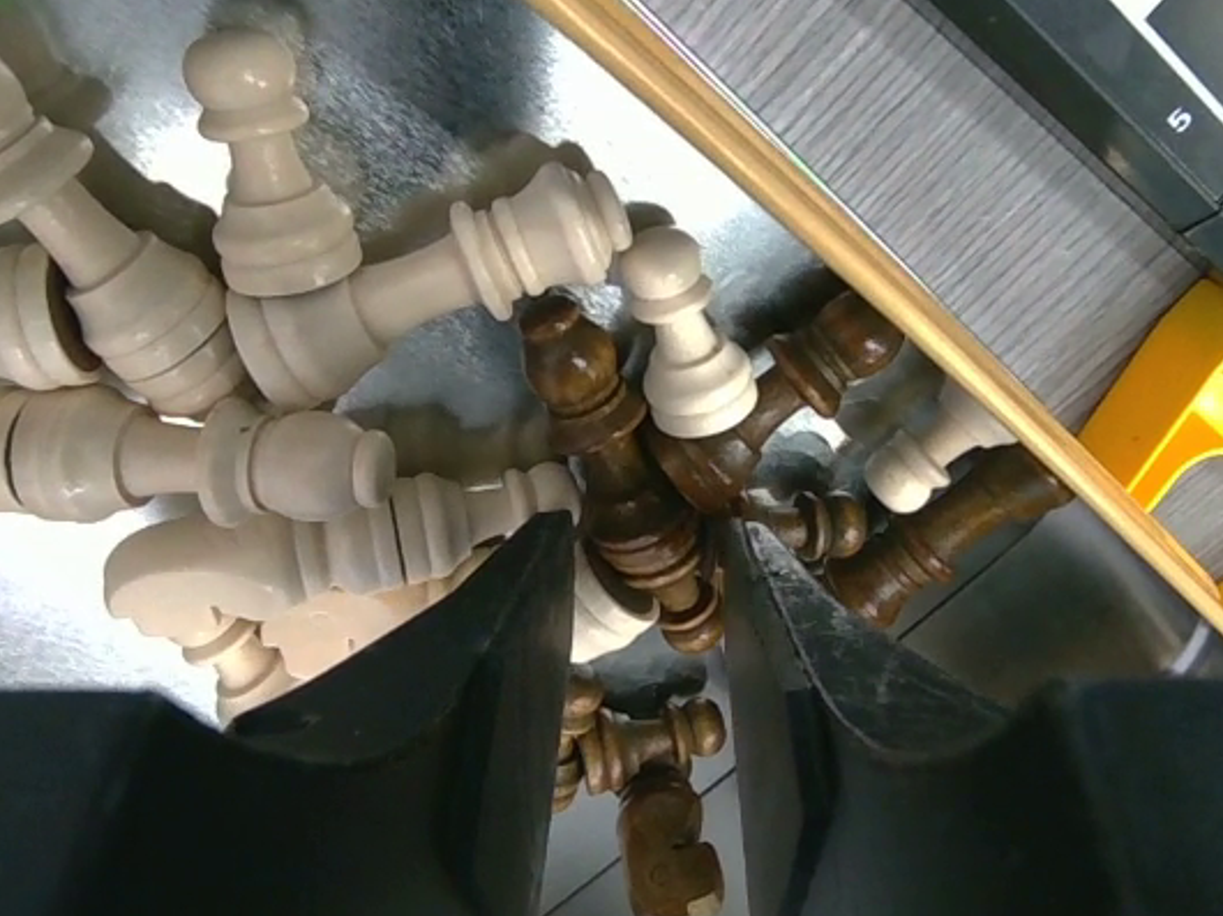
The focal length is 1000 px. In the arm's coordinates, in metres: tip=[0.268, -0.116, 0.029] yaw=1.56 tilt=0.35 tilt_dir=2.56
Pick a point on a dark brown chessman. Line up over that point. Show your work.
Dark brown chessman: at (1009, 487)
Going straight down, the gripper lands at: (637, 531)
Offset right in the picture ≈ 0.061 m
Offset up in the picture ≈ -0.001 m
Picture right, in the arm's axes = (cos(yaw), sin(yaw)) = (cos(1.56), sin(1.56)) = (0.011, 1.000)
Picture up, in the arm's axes = (-sin(yaw), cos(yaw)) = (-1.000, 0.011)
Move = offset right * picture right + offset up * picture up = 0.061 * (0.011, 1.000) + (-0.001) * (-1.000, 0.011) = (0.002, 0.061) m
Goal = tip + move = (0.268, -0.116) + (0.002, 0.061) = (0.270, -0.055) m
Distance to move = sqrt(0.002^2 + 0.061^2) = 0.061 m
Already lined up (within 0.02 m)? 0.061 >= 0.02, so no
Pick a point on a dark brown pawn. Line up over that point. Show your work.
Dark brown pawn: at (820, 527)
Going straight down, the gripper lands at: (637, 531)
Offset right in the picture ≈ 0.030 m
Offset up in the picture ≈ -0.006 m
Picture right, in the arm's axes = (cos(yaw), sin(yaw)) = (cos(1.56), sin(1.56)) = (0.011, 1.000)
Picture up, in the arm's axes = (-sin(yaw), cos(yaw)) = (-1.000, 0.011)
Move = offset right * picture right + offset up * picture up = 0.030 * (0.011, 1.000) + (-0.006) * (-1.000, 0.011) = (0.006, 0.030) m
Goal = tip + move = (0.268, -0.116) + (0.006, 0.030) = (0.274, -0.086) m
Distance to move = sqrt(0.006^2 + 0.030^2) = 0.031 m
Already lined up (within 0.02 m)? 0.031 >= 0.02, so no
